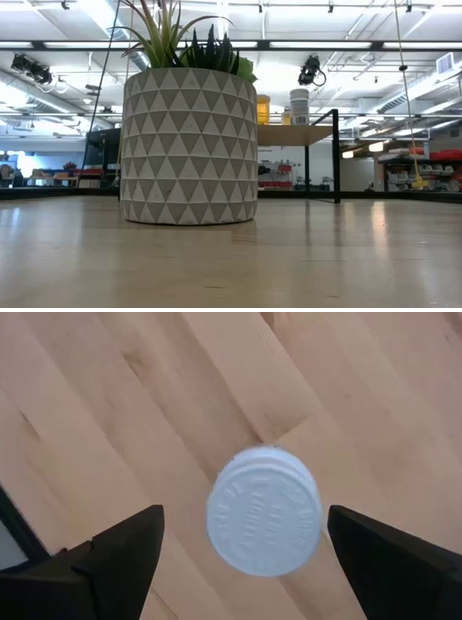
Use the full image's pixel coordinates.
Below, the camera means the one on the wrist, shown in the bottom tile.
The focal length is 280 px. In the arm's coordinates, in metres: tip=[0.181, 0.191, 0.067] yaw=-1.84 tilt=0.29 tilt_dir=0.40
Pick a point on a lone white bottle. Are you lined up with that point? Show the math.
Lone white bottle: at (264, 522)
Spot straight below the gripper: (249, 515)
Offset right in the image ≈ 0.006 m
Offset up in the image ≈ 0.002 m
Image right, in the arm's axes = (cos(yaw), sin(yaw)) = (cos(-1.84), sin(-1.84)) = (-0.266, -0.964)
Image up, in the arm's axes = (-sin(yaw), cos(yaw)) = (0.964, -0.266)
Move = offset right · image right + offset up · image up = 0.006 · (-0.266, -0.964) + 0.002 · (0.964, -0.266) = (0.000, -0.006) m
New position = tip + move = (0.181, 0.191) + (0.000, -0.006) = (0.181, 0.185) m
Length of the move = √(0.000² + (-0.006)²) = 0.006 m
Lined up (within 0.02 m)? 0.006 < 0.02, so yes
